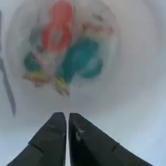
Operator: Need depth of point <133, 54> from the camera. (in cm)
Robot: Close to 21.5 cm.
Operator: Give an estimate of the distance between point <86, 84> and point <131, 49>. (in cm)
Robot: Somewhere around 5.1 cm.
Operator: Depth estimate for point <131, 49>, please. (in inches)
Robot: The depth is 8.5 in.
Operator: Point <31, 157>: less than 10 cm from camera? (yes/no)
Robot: Yes.
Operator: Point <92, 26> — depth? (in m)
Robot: The camera is 0.217 m from point <92, 26>.
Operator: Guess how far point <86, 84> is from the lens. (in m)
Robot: About 0.233 m from the camera.
